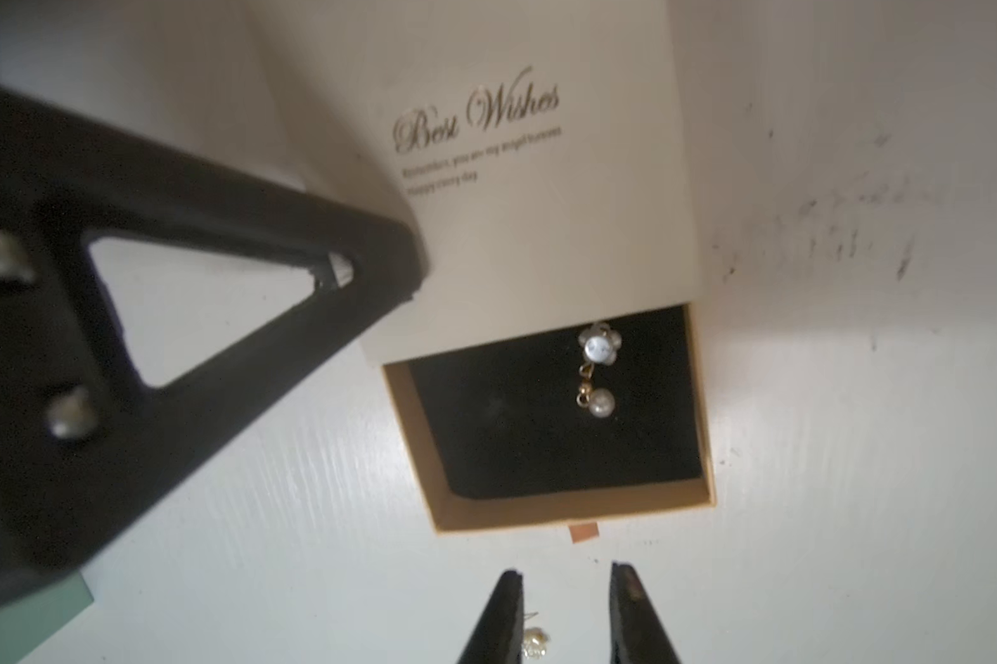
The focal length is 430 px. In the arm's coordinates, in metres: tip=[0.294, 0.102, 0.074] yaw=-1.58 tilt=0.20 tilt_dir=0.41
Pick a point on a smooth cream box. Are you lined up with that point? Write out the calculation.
Smooth cream box: pixel (534, 211)
Spot straight below the gripper: (565, 477)
Error right in the image ≈ -0.008 m
Error up in the image ≈ 0.078 m
Image right, in the arm's axes = (cos(yaw), sin(yaw)) = (cos(-1.58), sin(-1.58)) = (-0.009, -1.000)
Image up, in the arm's axes = (-sin(yaw), cos(yaw)) = (1.000, -0.009)
Move = error right × image right + error up × image up = -0.008 × (-0.009, -1.000) + 0.078 × (1.000, -0.009) = (0.078, 0.007) m
Target = tip + move = (0.294, 0.102) + (0.078, 0.007) = (0.372, 0.109) m
Length of the move = √(0.078² + 0.007²) = 0.078 m
Lined up (within 0.02 m)? 0.078 ≥ 0.02, so no
